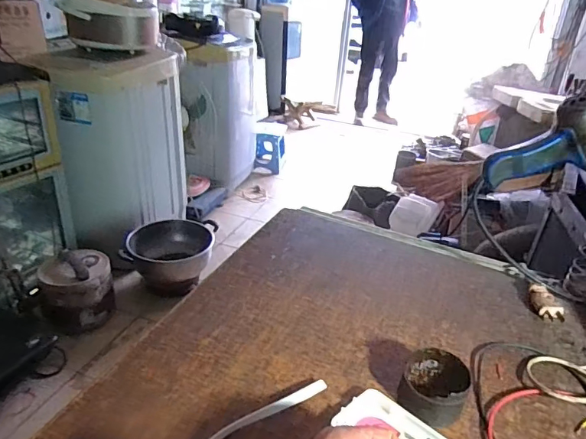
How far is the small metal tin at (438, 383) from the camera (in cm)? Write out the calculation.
Opposite edges: (448, 351), (421, 420)
Actual size ≈ 6.8 cm
Size in pixels = √((448 − 421)² + (420 − 351)²) = 74 px
Focal length ≈ 460 px
Depth = focal length × actual size / size in pixels = 460 × 6.8 / 74 = 42.3 cm
